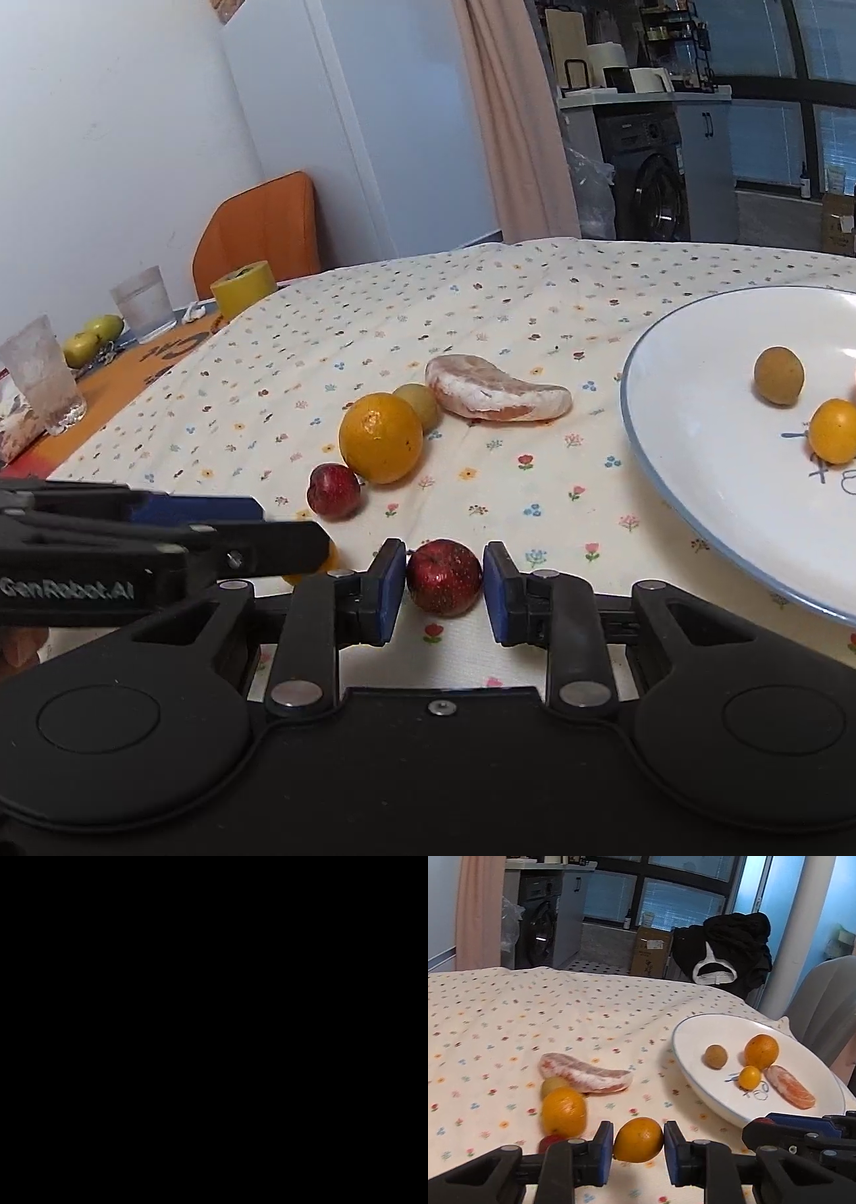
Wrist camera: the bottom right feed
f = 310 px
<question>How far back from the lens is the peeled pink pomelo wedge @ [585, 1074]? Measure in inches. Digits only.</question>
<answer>10.2</answer>
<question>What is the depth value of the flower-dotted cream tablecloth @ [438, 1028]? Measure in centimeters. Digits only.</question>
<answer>30.2</answer>
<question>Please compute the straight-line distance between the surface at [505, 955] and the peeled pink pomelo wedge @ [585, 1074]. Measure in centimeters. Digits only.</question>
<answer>140.0</answer>
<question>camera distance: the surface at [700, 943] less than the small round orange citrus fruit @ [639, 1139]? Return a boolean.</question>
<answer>False</answer>
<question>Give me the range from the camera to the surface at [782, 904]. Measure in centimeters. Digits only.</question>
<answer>141.0</answer>
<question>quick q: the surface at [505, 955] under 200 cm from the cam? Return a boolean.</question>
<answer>True</answer>
